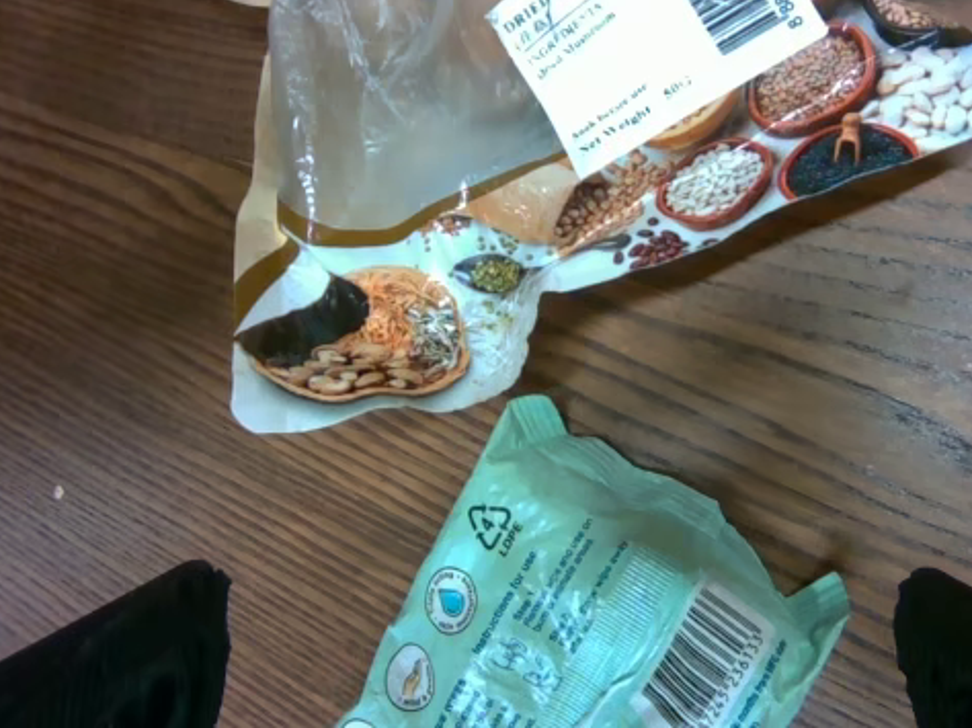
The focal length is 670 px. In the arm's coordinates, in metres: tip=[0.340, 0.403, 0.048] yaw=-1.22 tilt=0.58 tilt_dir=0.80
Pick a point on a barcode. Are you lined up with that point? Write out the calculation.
Barcode: pixel (692, 690)
Where the gripper would land: (625, 555)
Gap right in the picture ≈ 0.013 m
Gap up in the picture ≈ -0.023 m
Picture right, in the arm's axes = (cos(yaw), sin(yaw)) = (cos(-1.22), sin(-1.22)) = (0.344, -0.939)
Picture up, in the arm's axes = (-sin(yaw), cos(yaw)) = (0.939, 0.344)
Move = gap right · picture right + gap up · picture up = 0.013 · (0.344, -0.939) + (-0.023) · (0.939, 0.344) = (-0.017, -0.020) m
New position = tip + move = (0.340, 0.403) + (-0.017, -0.020) = (0.323, 0.383) m
Distance to move = √((-0.017)² + (-0.020)²) = 0.026 m
Lined up (within 0.02 m)? 0.026 ≥ 0.02, so no
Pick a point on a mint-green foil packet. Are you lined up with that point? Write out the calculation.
Mint-green foil packet: pixel (599, 616)
Where the gripper would land: (625, 555)
Gap right in the picture ≈ -0.004 m
Gap up in the picture ≈ -0.011 m
Picture right, in the arm's axes = (cos(yaw), sin(yaw)) = (cos(-1.22), sin(-1.22)) = (0.344, -0.939)
Picture up, in the arm's axes = (-sin(yaw), cos(yaw)) = (0.939, 0.344)
Move = gap right · picture right + gap up · picture up = -0.004 · (0.344, -0.939) + (-0.011) · (0.939, 0.344) = (-0.012, 0.000) m
New position = tip + move = (0.340, 0.403) + (-0.012, 0.000) = (0.328, 0.403) m
Distance to move = √((-0.012)² + 0.000²) = 0.012 m
Lined up (within 0.02 m)? 0.012 < 0.02, so yes
